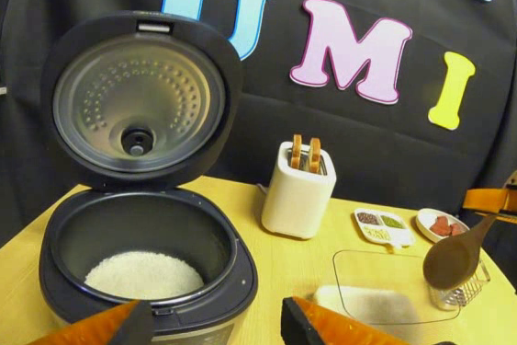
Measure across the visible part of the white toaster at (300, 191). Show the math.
Real size: about 12.7 cm
Endpoints: (270, 183), (330, 200)
Size in the image = sqrt((330 - 270)^2 + (200 - 183)^2) = 62 px
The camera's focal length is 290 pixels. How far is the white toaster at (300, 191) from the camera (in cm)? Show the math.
Distance from the camera = focal length * real size / size in the image = 290 * 12.7 / 62 = 59.4 cm
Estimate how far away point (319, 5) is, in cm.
67.3
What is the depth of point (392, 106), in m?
0.760
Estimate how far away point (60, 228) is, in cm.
28.5
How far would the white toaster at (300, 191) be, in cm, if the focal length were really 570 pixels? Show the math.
Distance from the camera = focal length * real size / size in the image = 570 * 12.7 / 62 = 116.8 cm
